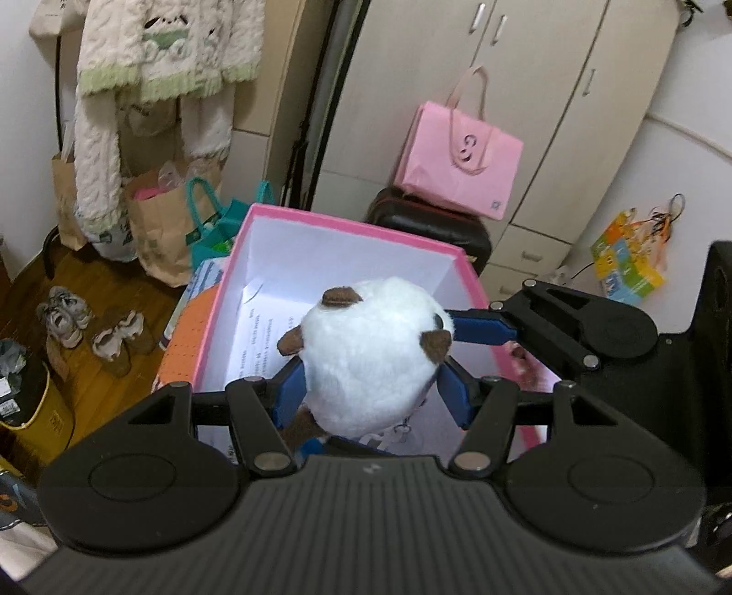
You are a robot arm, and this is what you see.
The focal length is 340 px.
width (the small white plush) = 6.5 centimeters
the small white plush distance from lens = 12.7 centimeters
